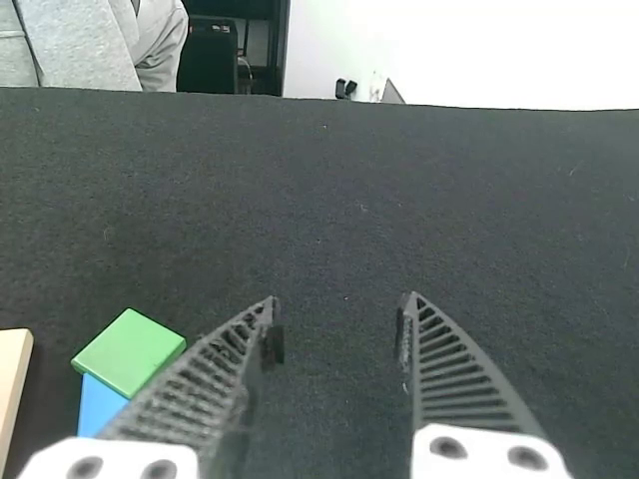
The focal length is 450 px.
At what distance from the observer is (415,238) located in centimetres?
26.6

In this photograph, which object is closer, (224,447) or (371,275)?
(224,447)

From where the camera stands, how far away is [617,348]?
0.22 meters

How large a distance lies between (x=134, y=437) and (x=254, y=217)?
19.0 centimetres

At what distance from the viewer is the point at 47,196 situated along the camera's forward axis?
0.877 feet

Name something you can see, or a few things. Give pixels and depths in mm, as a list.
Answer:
- green square (129, 351): 196 mm

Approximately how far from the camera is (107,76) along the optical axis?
1.592ft

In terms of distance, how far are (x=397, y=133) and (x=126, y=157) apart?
0.639 feet

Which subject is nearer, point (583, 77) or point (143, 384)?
point (143, 384)

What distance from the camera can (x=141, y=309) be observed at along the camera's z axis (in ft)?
0.72

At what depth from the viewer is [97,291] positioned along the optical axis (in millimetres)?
223

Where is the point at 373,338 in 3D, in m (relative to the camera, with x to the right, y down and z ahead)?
(0.029, 0.050, 0.217)

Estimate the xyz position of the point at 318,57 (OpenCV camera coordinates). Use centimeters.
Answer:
(0.8, -39.8, 101.4)

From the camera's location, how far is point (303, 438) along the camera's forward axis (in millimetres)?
183

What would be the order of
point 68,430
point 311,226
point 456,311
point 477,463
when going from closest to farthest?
point 477,463 → point 68,430 → point 456,311 → point 311,226

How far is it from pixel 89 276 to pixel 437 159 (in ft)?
0.77

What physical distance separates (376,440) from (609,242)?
0.20 metres

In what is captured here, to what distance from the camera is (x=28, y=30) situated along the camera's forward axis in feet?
1.43
